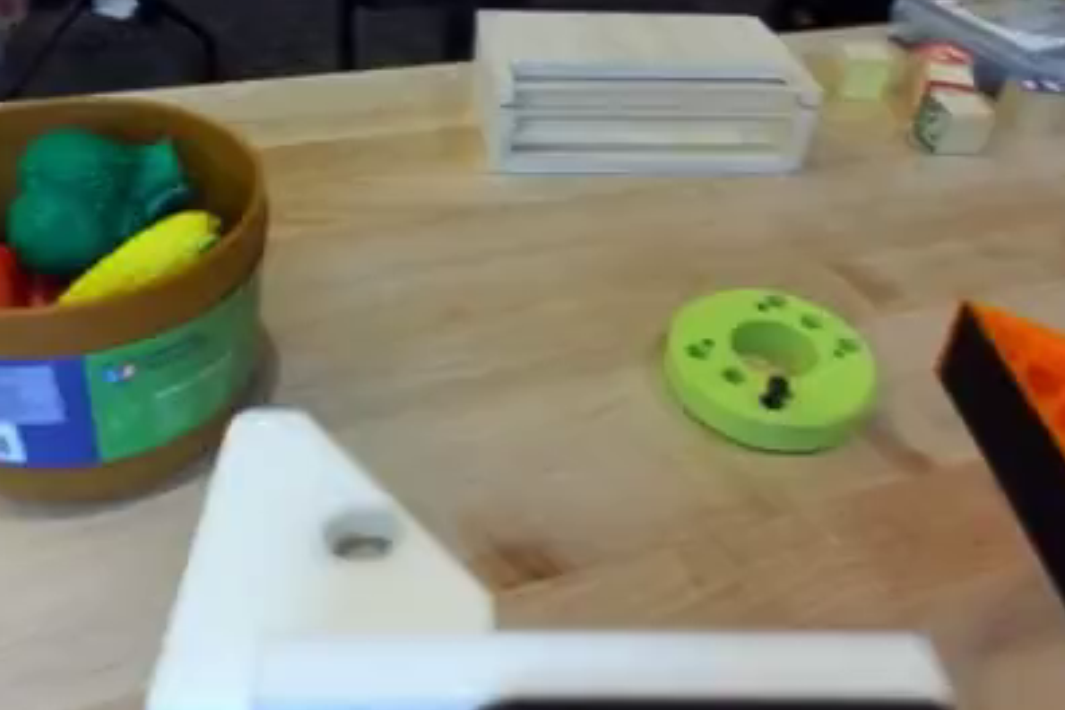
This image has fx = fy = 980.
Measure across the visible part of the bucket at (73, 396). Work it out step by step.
Actual size ≈ 15.3 cm
Edge pixels: (45, 103), (45, 498)
Size in the image = 498 - 103 = 395 px
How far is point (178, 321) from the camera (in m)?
0.31
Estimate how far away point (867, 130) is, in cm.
63.2
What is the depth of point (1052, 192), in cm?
58.6
